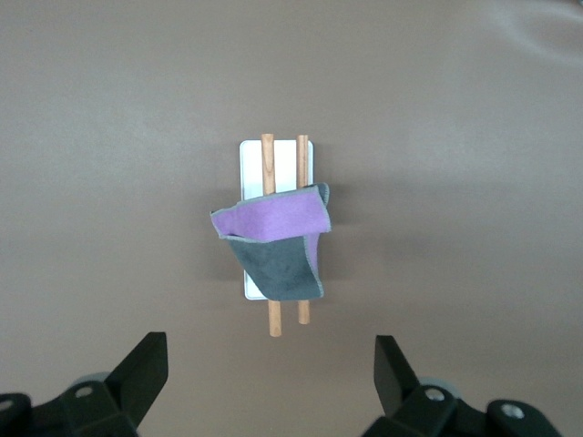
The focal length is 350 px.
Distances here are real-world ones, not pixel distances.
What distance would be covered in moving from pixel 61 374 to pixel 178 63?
19.65 inches

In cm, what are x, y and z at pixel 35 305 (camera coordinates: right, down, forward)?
(-38.3, 12.3, 51.8)

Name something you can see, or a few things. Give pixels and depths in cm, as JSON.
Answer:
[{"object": "towel", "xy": [273, 247], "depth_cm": 40.4}]

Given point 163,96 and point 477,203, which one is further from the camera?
point 477,203

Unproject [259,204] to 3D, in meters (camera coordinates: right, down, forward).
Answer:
(-0.039, -0.020, 0.393)

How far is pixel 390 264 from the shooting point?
0.567m

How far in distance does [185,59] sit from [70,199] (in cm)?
25.8

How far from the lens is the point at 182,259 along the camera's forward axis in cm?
53.2

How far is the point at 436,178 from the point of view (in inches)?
21.75

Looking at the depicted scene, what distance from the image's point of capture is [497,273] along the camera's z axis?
0.587 m

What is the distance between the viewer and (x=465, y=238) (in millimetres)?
572

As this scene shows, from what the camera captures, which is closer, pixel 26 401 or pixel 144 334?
pixel 26 401

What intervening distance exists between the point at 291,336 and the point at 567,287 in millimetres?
482

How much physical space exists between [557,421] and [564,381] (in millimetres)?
78

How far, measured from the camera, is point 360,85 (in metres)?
0.519

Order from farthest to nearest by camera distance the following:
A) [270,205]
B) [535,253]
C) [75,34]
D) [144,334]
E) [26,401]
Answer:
[535,253] → [144,334] → [75,34] → [270,205] → [26,401]

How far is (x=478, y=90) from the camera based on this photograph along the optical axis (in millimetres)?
537

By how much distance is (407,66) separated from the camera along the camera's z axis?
0.521m
